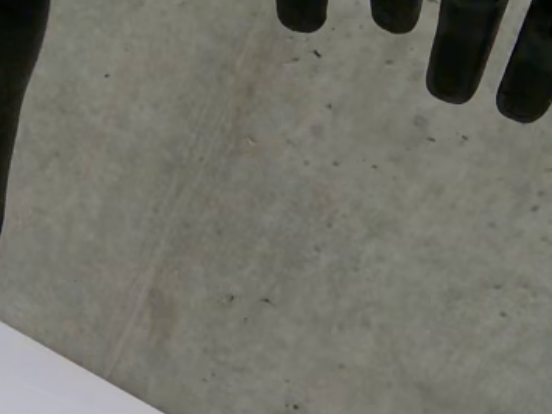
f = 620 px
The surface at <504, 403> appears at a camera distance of 23.5 inches.
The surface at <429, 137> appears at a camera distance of 24.5 inches.
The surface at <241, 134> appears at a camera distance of 26.2 inches.
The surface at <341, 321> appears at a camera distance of 25.1 inches.
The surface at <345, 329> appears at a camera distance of 25.0 inches.
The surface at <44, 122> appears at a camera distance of 28.4 inches.
